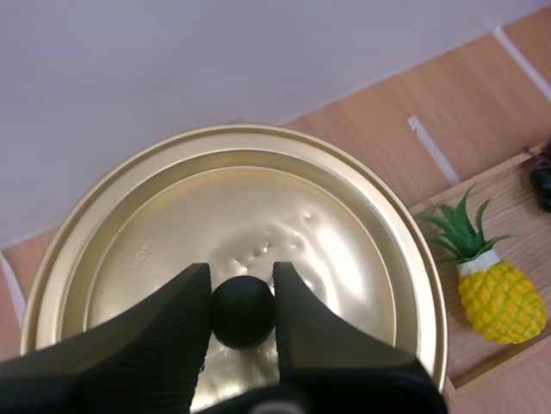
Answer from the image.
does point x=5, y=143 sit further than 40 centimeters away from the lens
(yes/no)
No.
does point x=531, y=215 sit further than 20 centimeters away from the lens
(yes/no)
Yes.
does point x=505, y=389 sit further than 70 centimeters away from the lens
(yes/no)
No.
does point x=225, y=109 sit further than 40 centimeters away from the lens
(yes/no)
No.
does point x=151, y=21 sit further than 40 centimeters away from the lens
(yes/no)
No.
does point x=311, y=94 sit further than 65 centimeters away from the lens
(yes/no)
No.
